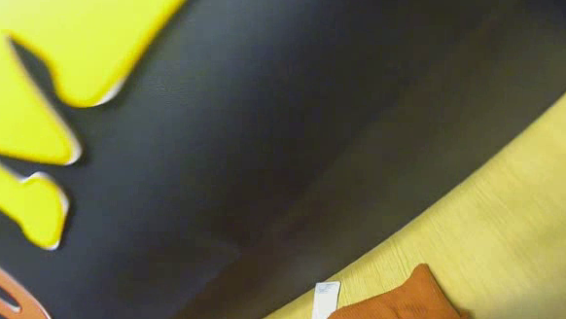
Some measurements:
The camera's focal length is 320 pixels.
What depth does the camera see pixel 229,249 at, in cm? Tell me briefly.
It's about 34.3 cm away.
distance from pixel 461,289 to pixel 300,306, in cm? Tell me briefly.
roughly 27.1 cm
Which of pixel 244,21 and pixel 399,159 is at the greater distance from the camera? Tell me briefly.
Pixel 399,159, I'd say.
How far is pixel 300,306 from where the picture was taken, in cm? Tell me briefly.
Looks like 45.5 cm.
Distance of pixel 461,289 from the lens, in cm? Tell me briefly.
It's 27.9 cm away.
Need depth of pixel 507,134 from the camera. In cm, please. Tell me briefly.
About 32.8 cm from the camera.
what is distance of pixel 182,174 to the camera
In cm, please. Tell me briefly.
Close to 27.0 cm.
